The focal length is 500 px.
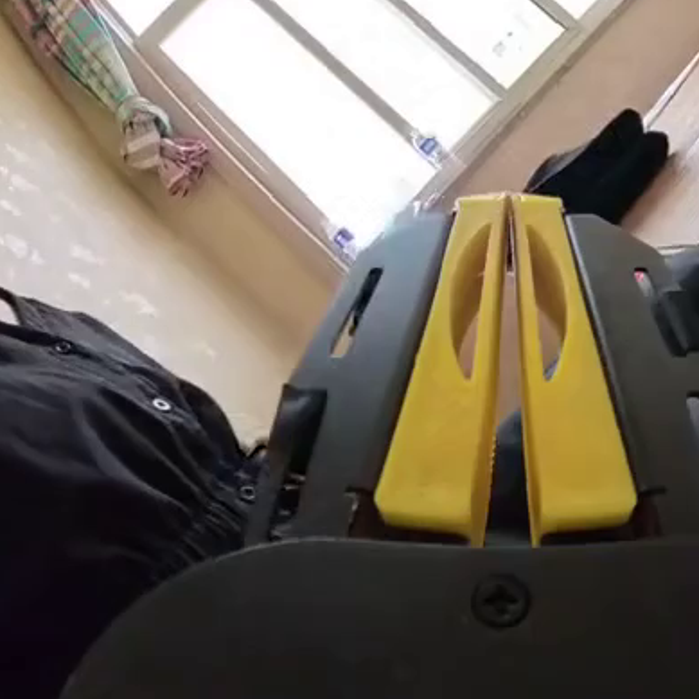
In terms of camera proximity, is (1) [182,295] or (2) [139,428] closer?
(2) [139,428]

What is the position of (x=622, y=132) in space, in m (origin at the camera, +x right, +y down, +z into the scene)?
(0.535, -0.423, 0.830)

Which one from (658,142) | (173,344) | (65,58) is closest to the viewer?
(658,142)

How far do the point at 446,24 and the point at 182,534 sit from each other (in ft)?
7.122

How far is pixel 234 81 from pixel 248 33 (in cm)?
24.2

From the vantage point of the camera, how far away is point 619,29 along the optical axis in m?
1.482

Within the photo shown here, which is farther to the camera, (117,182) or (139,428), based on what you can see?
(117,182)

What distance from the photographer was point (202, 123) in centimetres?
207.4

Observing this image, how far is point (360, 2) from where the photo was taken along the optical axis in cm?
189.6

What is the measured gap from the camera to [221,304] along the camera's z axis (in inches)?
69.34

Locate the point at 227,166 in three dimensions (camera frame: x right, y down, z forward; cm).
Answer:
(-50.8, -68.5, 191.1)

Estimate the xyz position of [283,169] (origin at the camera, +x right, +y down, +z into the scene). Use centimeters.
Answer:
(-30.4, -73.2, 205.7)

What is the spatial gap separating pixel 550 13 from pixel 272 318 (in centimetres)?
175.9

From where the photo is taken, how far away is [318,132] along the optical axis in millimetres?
2009

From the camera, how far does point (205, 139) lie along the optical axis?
75.27 inches

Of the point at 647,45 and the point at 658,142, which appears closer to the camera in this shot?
the point at 658,142

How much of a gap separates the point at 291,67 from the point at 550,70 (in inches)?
44.38

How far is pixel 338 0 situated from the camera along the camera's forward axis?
1.915 meters

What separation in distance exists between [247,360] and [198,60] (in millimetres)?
1464

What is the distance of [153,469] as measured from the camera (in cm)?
37.3

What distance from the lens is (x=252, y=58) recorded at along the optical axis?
6.654ft

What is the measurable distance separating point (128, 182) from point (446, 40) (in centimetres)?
145.6

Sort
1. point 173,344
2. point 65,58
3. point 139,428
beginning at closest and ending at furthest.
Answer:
point 139,428, point 173,344, point 65,58
